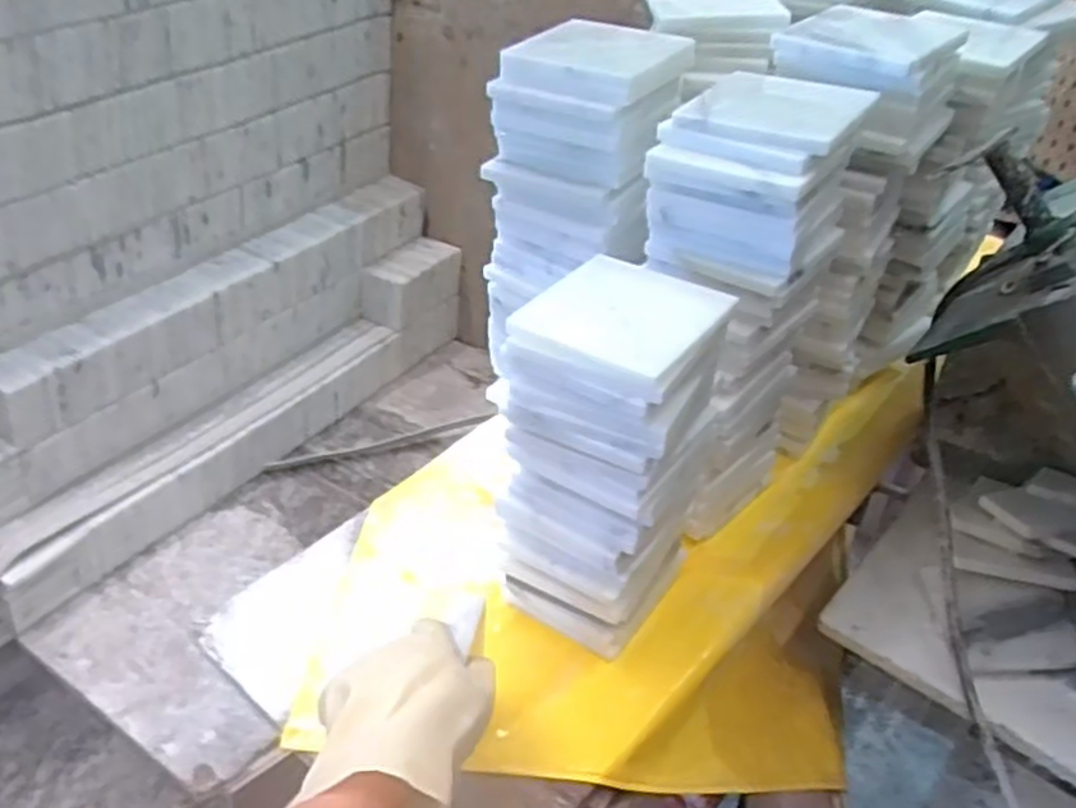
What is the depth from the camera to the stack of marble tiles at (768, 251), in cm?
63.3
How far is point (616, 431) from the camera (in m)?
0.524
